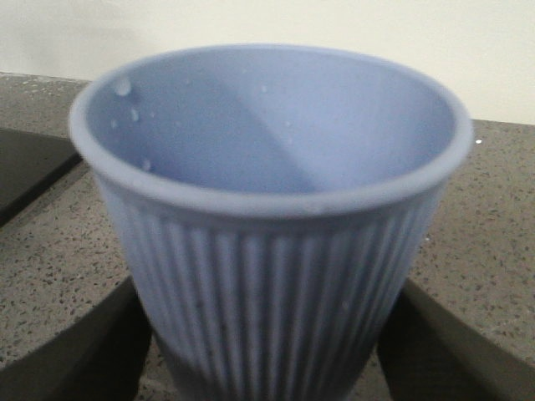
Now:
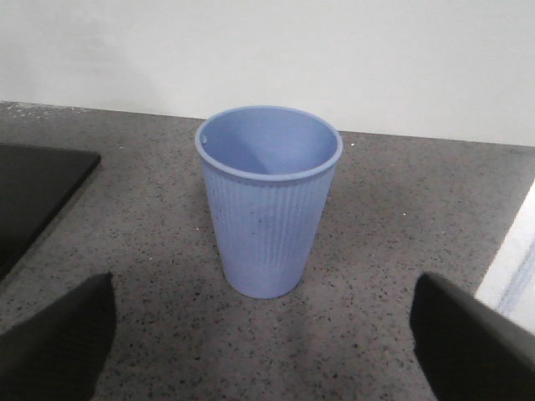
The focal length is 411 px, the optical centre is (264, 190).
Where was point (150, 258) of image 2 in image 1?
hidden
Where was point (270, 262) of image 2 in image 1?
out of view
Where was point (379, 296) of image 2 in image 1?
out of view
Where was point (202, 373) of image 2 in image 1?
out of view
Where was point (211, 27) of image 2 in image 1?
out of view
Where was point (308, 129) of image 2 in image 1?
[374, 99]
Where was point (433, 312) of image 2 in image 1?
on the gripper
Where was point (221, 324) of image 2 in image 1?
out of view
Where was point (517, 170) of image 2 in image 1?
out of view
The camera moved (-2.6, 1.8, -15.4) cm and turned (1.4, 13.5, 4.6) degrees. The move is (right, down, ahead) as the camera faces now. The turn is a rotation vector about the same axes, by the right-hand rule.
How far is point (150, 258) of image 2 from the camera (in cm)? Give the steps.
Match in image 1: hidden, so can't triangulate
Depth ≈ 29.7 cm
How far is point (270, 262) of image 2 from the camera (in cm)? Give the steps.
Match in image 1: out of view, so can't triangulate
Depth ≈ 24.3 cm
